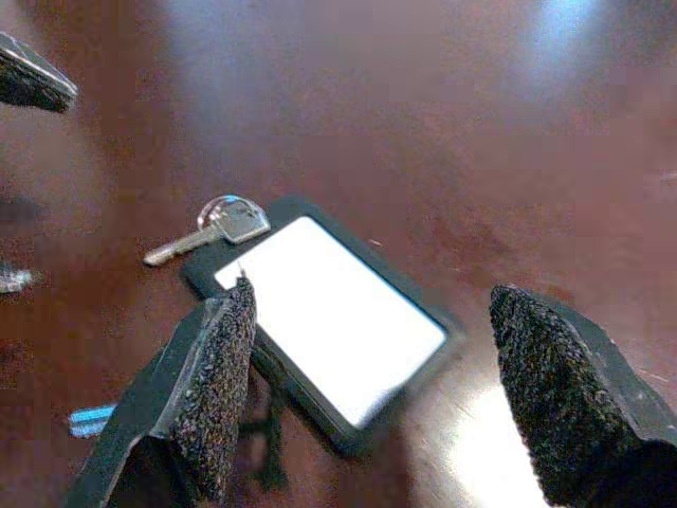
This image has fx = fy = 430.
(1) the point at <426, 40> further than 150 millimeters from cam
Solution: Yes
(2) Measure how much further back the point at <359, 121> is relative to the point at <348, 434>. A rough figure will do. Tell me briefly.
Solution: Roughly 112 millimeters farther from the camera.
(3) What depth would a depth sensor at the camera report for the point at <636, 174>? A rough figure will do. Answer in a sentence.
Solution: It's 210 millimeters away.
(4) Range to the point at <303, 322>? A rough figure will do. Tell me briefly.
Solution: 151 millimeters, roughly.
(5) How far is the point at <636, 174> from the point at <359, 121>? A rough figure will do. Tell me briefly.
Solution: About 142 millimeters, straight-line.
